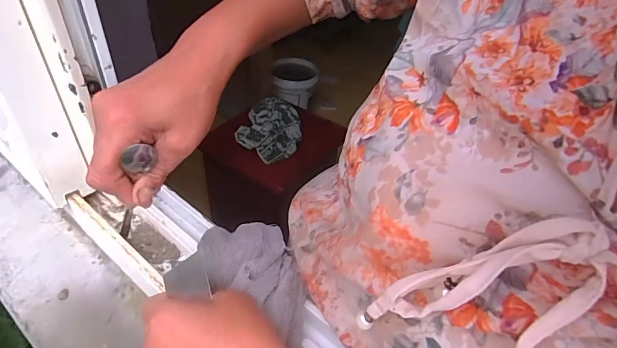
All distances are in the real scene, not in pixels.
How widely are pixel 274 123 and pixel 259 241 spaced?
0.931 meters

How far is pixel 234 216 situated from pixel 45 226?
63.1 centimetres

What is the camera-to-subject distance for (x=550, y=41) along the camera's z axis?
0.178 meters

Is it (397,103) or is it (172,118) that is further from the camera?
(172,118)

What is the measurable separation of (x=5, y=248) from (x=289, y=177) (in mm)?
798

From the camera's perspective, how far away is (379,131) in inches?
9.48

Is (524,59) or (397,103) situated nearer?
(524,59)

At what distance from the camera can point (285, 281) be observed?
322 millimetres

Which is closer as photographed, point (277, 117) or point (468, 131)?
point (468, 131)

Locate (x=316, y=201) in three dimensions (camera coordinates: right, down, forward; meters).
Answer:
(0.008, 0.026, 0.378)

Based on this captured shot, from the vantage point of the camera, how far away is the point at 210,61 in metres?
0.312

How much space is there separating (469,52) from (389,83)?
5.3 centimetres

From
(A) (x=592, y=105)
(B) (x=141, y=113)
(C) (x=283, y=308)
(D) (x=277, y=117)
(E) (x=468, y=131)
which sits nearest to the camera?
(A) (x=592, y=105)

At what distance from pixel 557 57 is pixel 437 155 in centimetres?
6.7

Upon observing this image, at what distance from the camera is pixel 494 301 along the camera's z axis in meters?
0.185

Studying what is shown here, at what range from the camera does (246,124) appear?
1284 mm

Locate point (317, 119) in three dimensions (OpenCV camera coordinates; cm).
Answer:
(3.0, -17.8, 134.3)

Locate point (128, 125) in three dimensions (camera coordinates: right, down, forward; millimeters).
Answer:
(-119, -32, 270)

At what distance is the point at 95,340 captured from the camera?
0.347m

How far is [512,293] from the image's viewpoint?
182 mm

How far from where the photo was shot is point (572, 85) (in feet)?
0.557

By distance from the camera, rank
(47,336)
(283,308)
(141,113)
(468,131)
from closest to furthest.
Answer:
(468,131)
(141,113)
(283,308)
(47,336)

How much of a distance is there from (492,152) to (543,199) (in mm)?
33
